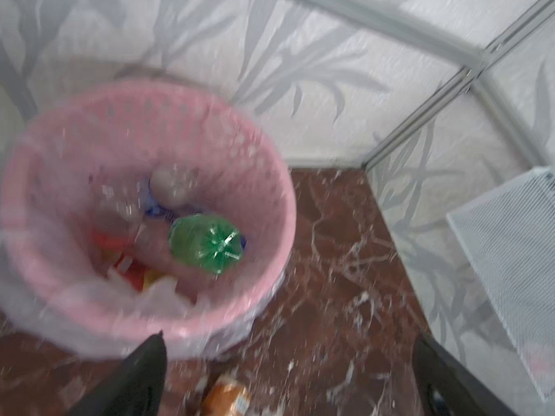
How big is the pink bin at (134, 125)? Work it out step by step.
Actual size ≈ 26.8 cm
Opposite edges: (84, 328), (212, 95)
Size in pixels = √((212 - 84)² + (328 - 95)²) = 266 px
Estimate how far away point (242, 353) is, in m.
0.474
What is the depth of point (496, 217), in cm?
54.5
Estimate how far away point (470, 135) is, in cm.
65.0
